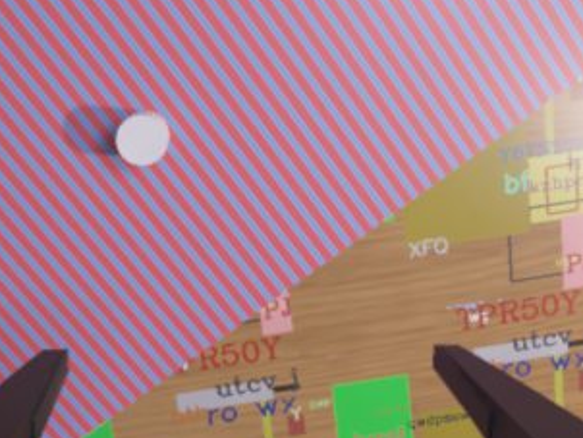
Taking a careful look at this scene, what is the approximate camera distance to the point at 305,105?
28.1 centimetres

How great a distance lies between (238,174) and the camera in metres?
0.28

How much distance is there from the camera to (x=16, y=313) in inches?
11.26

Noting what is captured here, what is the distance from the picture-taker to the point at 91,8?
9.81 inches

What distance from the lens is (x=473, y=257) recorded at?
0.32 meters

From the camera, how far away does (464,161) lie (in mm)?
304
